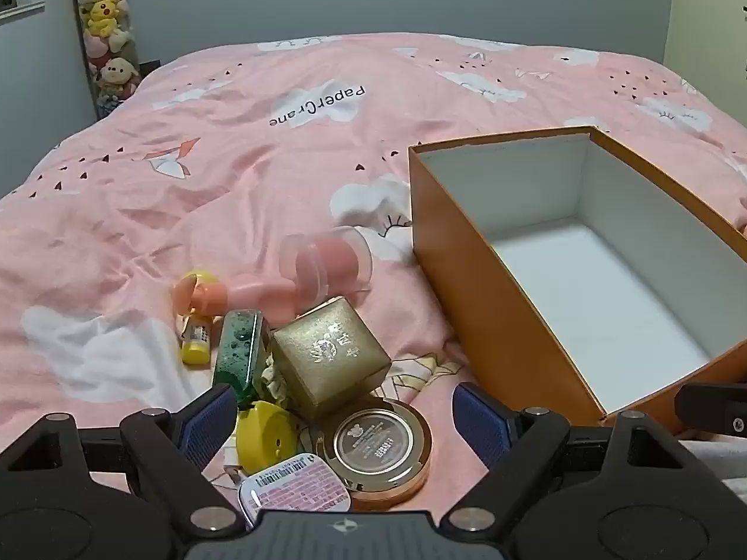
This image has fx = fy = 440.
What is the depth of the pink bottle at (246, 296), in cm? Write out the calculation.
Real span ≈ 8.4 cm
Endpoints: (194, 287), (296, 305)
Span in the image = √((296 - 194)² + (305 - 287)²) = 104 px
Distance from the camera = focal length × real span / span in the image = 440 × 8.4 / 104 = 35.5 cm
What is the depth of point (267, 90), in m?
0.736
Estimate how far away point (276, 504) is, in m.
0.218
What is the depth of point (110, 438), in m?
0.085
